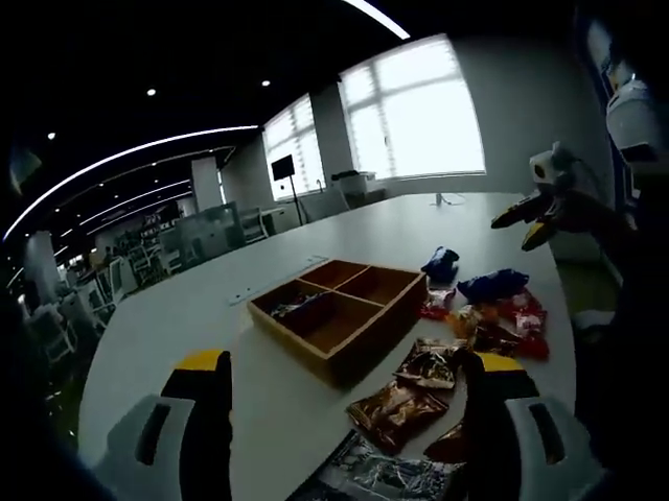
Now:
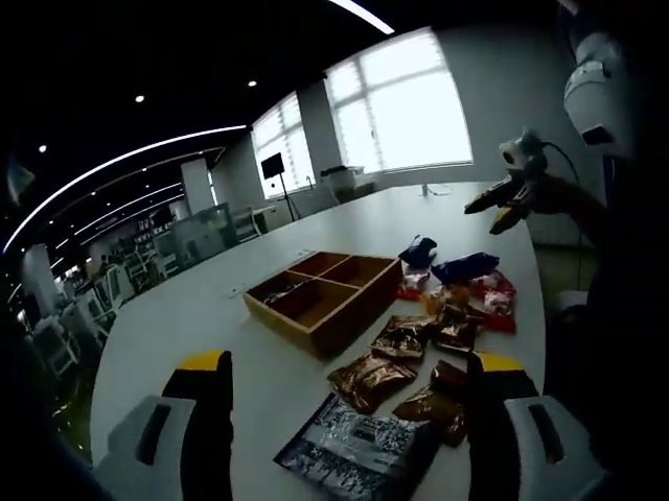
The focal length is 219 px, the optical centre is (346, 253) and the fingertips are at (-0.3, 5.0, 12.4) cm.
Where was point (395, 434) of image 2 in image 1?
[428, 479]
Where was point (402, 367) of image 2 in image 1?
[433, 400]
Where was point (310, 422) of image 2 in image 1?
[327, 462]
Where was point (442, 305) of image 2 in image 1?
[474, 327]
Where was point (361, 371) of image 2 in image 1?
[386, 404]
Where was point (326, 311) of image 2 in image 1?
[346, 333]
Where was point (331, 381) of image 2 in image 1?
[350, 414]
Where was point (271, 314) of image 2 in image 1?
[279, 331]
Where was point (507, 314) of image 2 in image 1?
[540, 338]
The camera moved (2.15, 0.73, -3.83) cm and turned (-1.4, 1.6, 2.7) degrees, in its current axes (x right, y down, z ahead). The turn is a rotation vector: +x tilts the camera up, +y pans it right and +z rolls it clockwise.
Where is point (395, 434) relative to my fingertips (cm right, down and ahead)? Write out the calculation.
In image 1: (428, 479)
Lens distortion: too large to triangulate
Estimated depth ≈ 11.9 cm
Right of the camera ≈ 3.6 cm
Down from the camera ≈ 13.5 cm
Offset = (right, down, depth) - fingertips = (3.6, 13.5, 11.9) - (-0.3, 5.0, 12.4) = (3.9, 8.5, -0.5) cm
Between the fingers? no
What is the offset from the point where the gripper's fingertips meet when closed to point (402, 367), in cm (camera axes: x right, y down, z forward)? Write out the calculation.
In image 1: (433, 400)
Lens distortion: too large to triangulate
Estimated depth ≈ 19.3 cm
Right of the camera ≈ 5.7 cm
Down from the camera ≈ 11.4 cm
Offset = (right, down, depth) - fingertips = (5.7, 11.4, 19.3) - (-0.3, 5.0, 12.4) = (6.0, 6.4, 6.9) cm
Between the fingers? no
